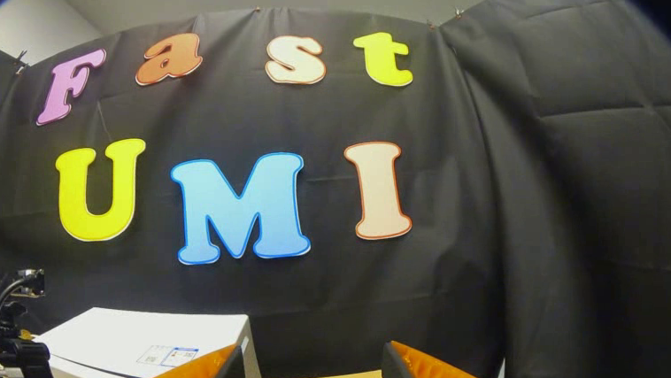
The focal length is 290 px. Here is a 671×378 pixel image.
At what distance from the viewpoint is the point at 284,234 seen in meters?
0.659

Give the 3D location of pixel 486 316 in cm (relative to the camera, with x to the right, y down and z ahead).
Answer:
(42.0, 36.8, 61.3)

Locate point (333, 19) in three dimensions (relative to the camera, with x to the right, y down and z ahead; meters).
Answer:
(0.007, -0.663, 0.806)

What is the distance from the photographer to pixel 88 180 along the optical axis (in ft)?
1.846

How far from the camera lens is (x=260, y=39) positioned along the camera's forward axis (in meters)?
0.750

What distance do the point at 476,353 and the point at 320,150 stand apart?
0.801m

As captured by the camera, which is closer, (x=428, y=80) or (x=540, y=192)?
(x=540, y=192)

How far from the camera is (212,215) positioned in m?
0.636

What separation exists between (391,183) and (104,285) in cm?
83.8

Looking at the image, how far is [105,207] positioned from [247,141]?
437mm

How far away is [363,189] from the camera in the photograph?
70.4 cm

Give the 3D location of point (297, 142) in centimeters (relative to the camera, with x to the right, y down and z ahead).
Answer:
(-9.3, -13.4, 70.6)

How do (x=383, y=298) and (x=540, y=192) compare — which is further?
(x=383, y=298)

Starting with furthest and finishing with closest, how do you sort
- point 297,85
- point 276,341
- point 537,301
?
point 297,85
point 276,341
point 537,301

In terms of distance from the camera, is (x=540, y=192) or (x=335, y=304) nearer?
(x=540, y=192)

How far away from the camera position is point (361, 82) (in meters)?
0.764

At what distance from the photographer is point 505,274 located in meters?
0.543

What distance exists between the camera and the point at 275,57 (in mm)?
743

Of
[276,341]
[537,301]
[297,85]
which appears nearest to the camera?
[537,301]

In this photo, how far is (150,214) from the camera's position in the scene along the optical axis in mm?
600

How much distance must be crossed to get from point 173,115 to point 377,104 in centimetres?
55.8

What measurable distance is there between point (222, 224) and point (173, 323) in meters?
0.301

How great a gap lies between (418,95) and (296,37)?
42.1cm
